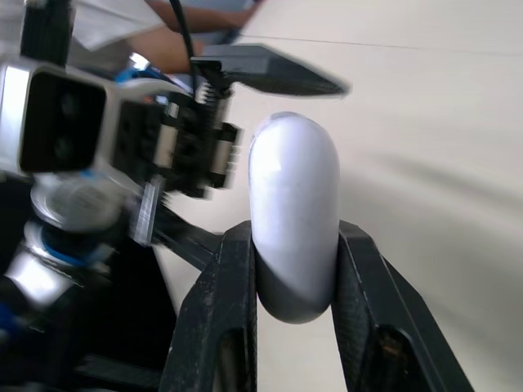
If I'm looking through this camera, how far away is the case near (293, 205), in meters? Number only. 0.071
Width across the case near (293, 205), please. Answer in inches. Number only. 0.8
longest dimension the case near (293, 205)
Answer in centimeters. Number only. 5.1
